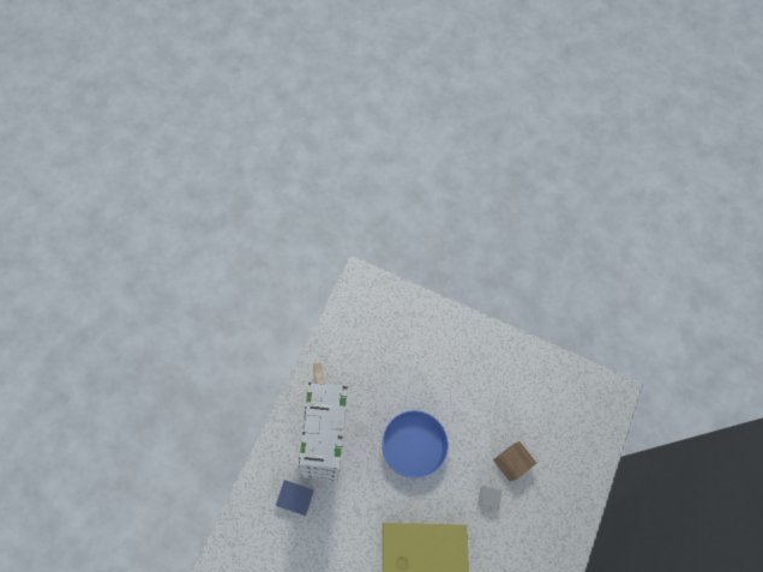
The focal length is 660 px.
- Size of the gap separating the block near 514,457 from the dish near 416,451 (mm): 83 mm
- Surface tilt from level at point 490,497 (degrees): 1 deg
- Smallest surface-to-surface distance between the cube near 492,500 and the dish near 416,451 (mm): 76 mm
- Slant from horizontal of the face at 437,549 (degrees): 0 deg
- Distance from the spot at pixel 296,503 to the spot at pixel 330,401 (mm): 235 mm
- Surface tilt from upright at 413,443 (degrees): 90 deg
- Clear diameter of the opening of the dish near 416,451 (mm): 105 mm
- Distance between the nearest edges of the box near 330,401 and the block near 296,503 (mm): 14 mm
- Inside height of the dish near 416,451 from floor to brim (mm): 38 mm
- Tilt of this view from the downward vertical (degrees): 21 deg
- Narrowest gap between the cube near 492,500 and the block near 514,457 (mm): 27 mm
